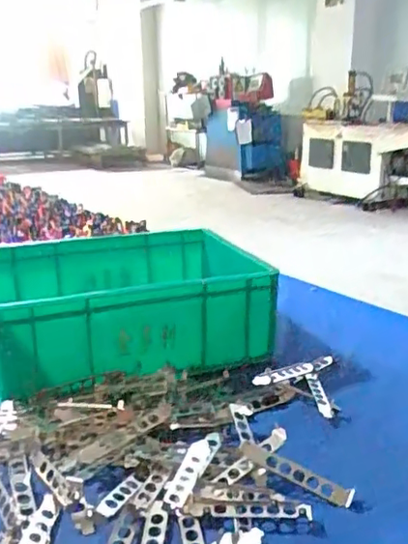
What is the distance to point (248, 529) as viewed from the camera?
51.7cm

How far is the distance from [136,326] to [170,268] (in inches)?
10.77

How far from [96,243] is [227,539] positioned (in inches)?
23.86

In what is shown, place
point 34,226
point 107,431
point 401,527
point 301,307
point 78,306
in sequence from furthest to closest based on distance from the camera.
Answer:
point 34,226 > point 301,307 > point 78,306 > point 107,431 > point 401,527

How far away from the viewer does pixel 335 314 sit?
1023 millimetres

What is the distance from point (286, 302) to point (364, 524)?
57.6cm

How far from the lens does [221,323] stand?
82.3cm

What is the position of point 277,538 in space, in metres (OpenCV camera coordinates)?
(0.067, 0.242, 0.510)

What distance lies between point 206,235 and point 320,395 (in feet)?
1.293

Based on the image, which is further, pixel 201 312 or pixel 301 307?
pixel 301 307

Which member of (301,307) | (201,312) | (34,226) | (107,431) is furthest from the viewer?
(34,226)

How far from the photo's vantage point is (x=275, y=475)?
0.580 metres

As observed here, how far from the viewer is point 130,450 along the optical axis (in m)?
0.615

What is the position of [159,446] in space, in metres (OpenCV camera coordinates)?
(-0.049, 0.193, 0.627)

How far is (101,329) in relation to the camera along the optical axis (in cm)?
75.1

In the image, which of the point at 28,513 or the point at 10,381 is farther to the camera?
the point at 10,381

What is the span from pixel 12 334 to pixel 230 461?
0.316 metres

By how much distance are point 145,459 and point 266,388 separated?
0.687ft

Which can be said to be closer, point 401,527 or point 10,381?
point 401,527

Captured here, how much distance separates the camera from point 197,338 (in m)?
0.823

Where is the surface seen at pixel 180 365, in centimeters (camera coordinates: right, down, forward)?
(-3.4, 13.7, 83.0)

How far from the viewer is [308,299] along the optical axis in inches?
42.78

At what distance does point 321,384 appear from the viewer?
2.567 feet
